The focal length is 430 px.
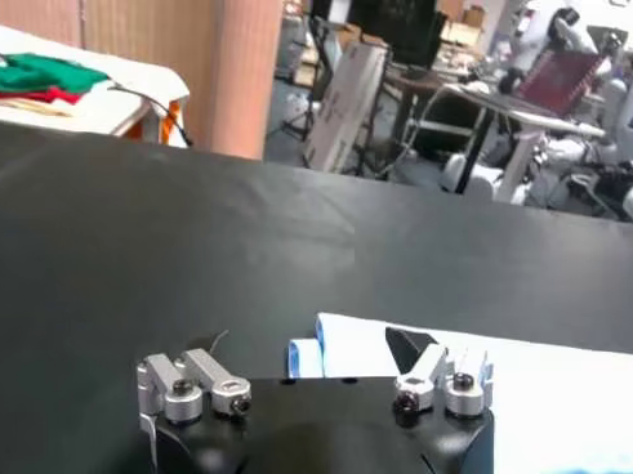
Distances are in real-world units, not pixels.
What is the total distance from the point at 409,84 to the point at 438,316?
1.986 meters

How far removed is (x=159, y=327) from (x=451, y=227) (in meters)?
0.366

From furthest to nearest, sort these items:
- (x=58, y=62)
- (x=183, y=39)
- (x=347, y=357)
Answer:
(x=183, y=39) → (x=58, y=62) → (x=347, y=357)

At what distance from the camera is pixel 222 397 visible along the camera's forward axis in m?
0.149

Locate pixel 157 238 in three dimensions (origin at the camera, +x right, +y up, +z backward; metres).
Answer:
(-0.139, -0.002, -0.364)

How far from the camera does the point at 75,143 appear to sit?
19.65 inches

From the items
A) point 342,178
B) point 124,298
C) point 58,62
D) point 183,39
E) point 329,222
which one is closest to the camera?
point 124,298

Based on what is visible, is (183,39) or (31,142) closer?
(31,142)

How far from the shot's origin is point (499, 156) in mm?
3087

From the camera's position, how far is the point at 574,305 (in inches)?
16.39

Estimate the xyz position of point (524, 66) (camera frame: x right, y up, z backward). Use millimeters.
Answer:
(1258, 1035, -2629)

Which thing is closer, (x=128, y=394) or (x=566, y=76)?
(x=128, y=394)

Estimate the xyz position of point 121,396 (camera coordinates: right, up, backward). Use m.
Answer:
(-0.107, -0.088, -0.226)

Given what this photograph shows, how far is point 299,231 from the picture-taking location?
0.429 m

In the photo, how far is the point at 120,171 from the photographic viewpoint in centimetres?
46.0

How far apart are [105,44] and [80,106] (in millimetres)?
1080

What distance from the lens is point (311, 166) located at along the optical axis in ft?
9.777

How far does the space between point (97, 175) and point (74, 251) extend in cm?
14.9

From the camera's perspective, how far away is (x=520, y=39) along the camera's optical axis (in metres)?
2.649

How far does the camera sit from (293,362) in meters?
0.266

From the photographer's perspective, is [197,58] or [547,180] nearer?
[197,58]

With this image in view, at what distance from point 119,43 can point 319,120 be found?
1742 millimetres

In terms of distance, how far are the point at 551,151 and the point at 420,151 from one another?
206.7cm
